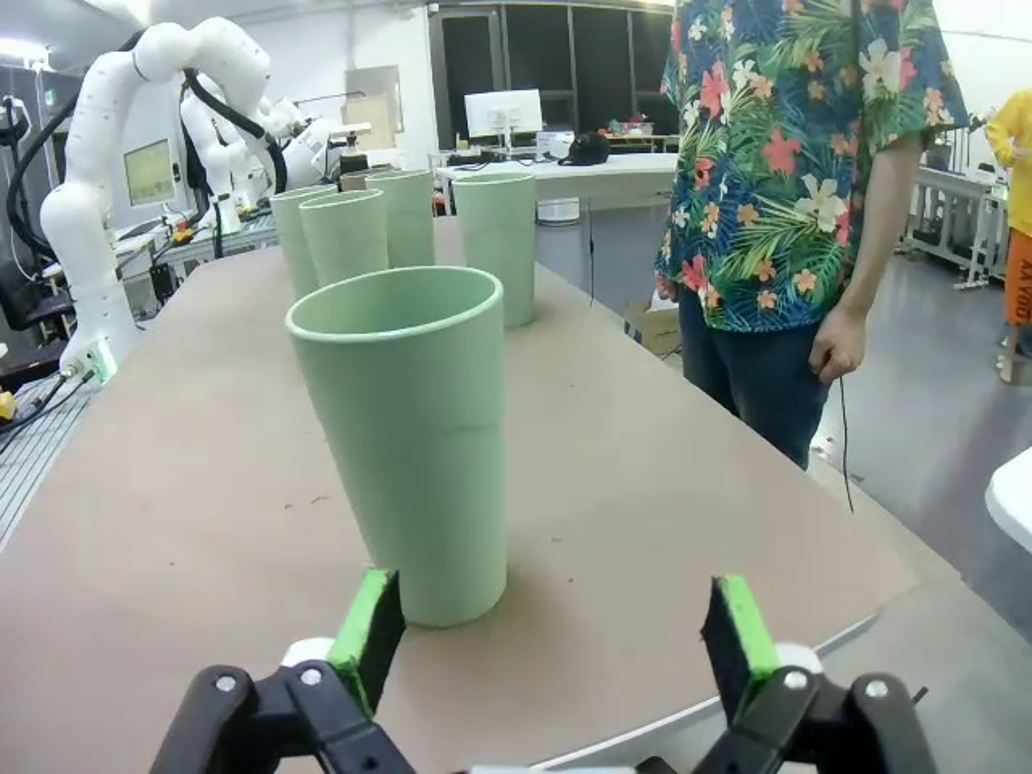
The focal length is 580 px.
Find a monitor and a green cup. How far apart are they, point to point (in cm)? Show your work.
Monitor: pixel (149, 165), depth ≈ 284.5 cm
Green cup: pixel (399, 345), depth ≈ 19.5 cm
Offset across the image ≈ 267.5 cm
Depth offset = 284.5 − 19.5 = 265.0 cm
Straight-line distance = √(offset across the image² + depth offset²) = √(267.5² + 265.0²) = 376.5 cm
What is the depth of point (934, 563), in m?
1.325
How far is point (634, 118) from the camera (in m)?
6.467
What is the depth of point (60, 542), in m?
0.338
